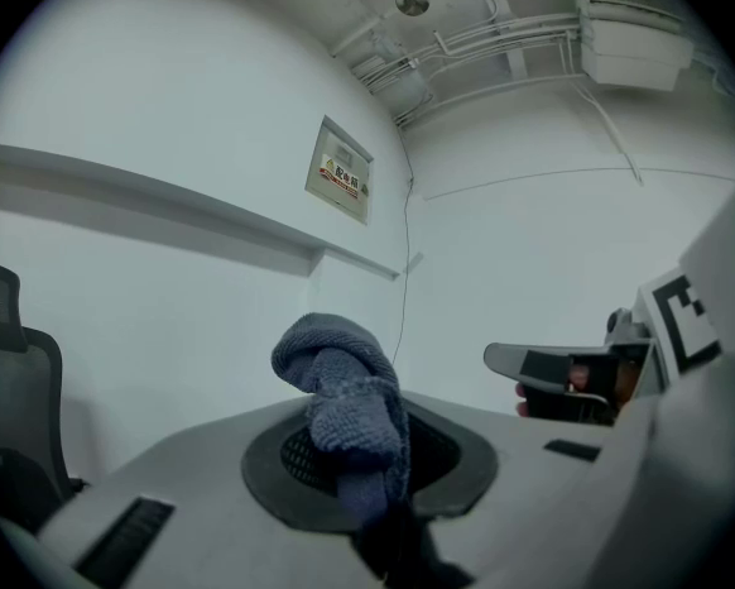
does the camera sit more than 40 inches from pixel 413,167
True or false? True.
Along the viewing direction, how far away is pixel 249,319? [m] Roughly 0.716 metres.
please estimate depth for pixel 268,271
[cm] Roughly 78.4 centimetres.
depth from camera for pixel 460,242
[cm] Roughly 122.0 centimetres.
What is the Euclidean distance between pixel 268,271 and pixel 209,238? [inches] Roughly 11.0 inches.
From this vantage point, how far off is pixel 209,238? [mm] Roughly 580 millimetres.
